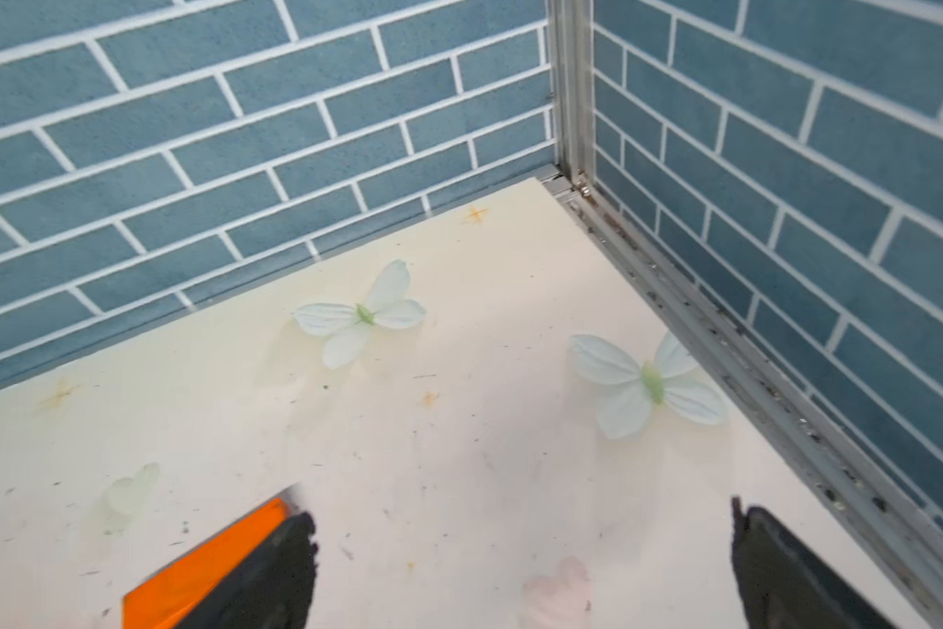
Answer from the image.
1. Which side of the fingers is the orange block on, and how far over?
left 0.191 metres
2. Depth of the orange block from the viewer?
roughly 0.270 metres
